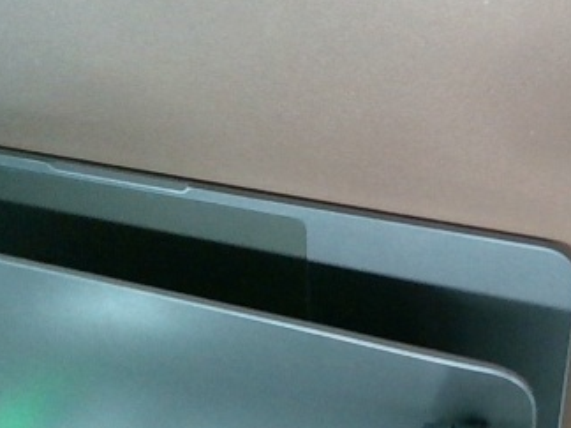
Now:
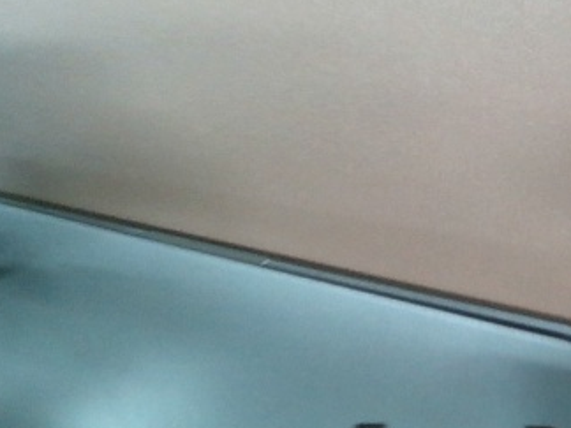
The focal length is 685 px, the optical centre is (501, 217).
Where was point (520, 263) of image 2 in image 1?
[485, 174]
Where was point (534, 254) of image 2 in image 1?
[501, 163]
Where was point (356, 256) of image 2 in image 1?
[299, 176]
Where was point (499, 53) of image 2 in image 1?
out of view
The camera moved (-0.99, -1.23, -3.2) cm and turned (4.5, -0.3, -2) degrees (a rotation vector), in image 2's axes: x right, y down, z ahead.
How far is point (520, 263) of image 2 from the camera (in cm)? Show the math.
In image 1: (485, 174)
Lens distortion: small
With the camera's turn undone = (485, 174) rotated by (-4.5, 0.3, 2) degrees = (489, 227)
Disparity in y = 227 - 263 = -36 px
Pixels from centre = 227 - 217 = 10 px
Depth = (focal length * move down - pixels from centre * move ahead) / disparity = (685 * (-1.23) - 10 * (-3.2)) / (-36) = (-842.55 - (-32)) / (-36) = -810.55 / (-36) = 22.5 cm
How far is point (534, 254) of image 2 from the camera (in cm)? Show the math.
In image 1: (501, 163)
Lens distortion: small
With the camera's turn undone = (501, 163) rotated by (-4.5, 0.3, 2) degrees = (506, 217)
Disparity in y = 217 - 254 = -37 px
Pixels from centre = 217 - 217 = 0 px
Depth = (focal length * move down - pixels from centre * move ahead) / disparity = (685 * (-1.23) - 0 * (-3.2)) / (-37) = (-842.55 - 0) / (-37) = -842.55 / (-37) = 22.8 cm
